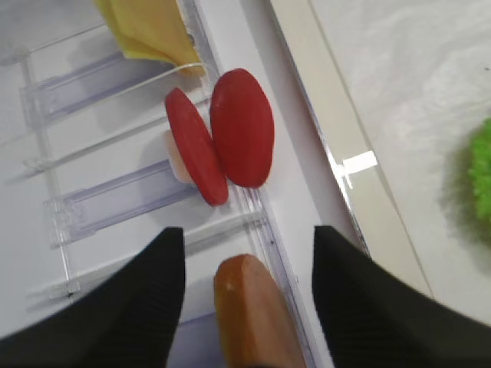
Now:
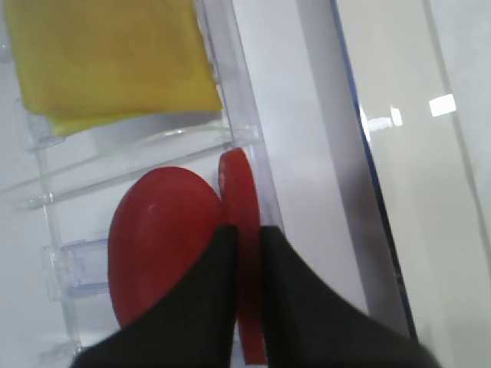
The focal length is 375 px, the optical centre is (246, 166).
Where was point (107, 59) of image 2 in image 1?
[147, 26]
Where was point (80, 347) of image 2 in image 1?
[78, 281]
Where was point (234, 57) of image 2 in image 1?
[206, 47]
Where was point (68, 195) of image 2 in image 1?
[69, 157]
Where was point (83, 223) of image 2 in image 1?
[83, 176]
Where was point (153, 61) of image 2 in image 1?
[166, 36]
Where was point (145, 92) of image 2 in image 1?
[166, 49]
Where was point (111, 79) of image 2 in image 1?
[150, 36]
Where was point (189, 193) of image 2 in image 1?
[191, 112]
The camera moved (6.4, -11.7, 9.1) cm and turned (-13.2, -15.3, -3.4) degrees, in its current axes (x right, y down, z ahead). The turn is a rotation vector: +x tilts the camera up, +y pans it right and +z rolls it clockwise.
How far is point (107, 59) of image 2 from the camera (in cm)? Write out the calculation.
In image 1: (147, 26)
Lens distortion: small
Corrected for the turn = (147, 26) rotated by (13.2, 15.3, 3.4) degrees = (256, -81)
Parallax in x = 256 - 107 = 149 px
Pixels from centre = 256 - 246 = 10 px
Depth = (focal length * move right - pixels from centre * move ahead) / parallax = (375 * 6.4 - 10 * 9.1) / 149 = (2400 - 91) / 149 = 2309 / 149 = 15.5 cm
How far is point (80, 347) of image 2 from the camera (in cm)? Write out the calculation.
In image 1: (78, 281)
Lens distortion: small
Corrected for the turn = (78, 281) rotated by (13.2, 15.3, 3.4) degrees = (189, 180)
Parallax in y = 180 - 347 = -167 px
Pixels from centre = 180 - 166 = 14 px
Depth = (focal length * move down - pixels from centre * move ahead) / parallax = (375 * (-11.7) - 14 * 9.1) / (-167) = (-4387.5 - 127.4) / (-167) = -4514.9 / (-167) = 27.0 cm
